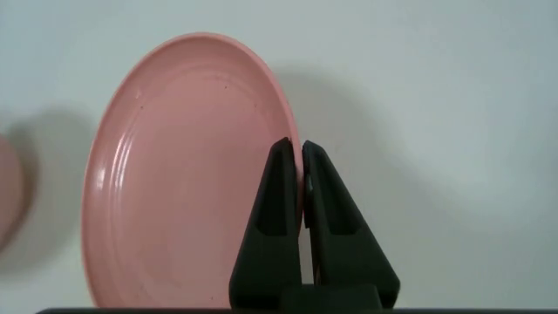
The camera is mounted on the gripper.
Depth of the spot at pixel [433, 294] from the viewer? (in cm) 14.1 cm, roughly.
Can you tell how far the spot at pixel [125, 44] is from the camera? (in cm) The depth is 26.8 cm.
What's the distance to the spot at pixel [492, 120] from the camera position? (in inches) The spot at pixel [492, 120] sits about 6.3 in away.
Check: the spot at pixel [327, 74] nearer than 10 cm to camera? no
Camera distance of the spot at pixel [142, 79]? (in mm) Its depth is about 174 mm.
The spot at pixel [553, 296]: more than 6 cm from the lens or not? yes
